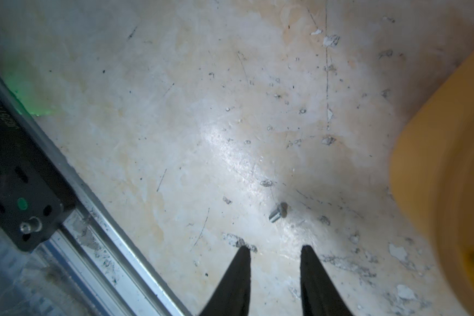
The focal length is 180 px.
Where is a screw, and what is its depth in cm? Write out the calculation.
Pixel: (279, 213)
Opposite edges: (271, 222), (287, 204)
Apparent span = √((287 − 271)² + (222 − 204)²) = 24 px
True span ≈ 1.6 cm
Distance = focal length × true span ÷ apparent span = 180 × 1.6 ÷ 24 = 12.0 cm
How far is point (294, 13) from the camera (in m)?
0.115
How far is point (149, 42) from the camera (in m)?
0.132
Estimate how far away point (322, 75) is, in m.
0.118
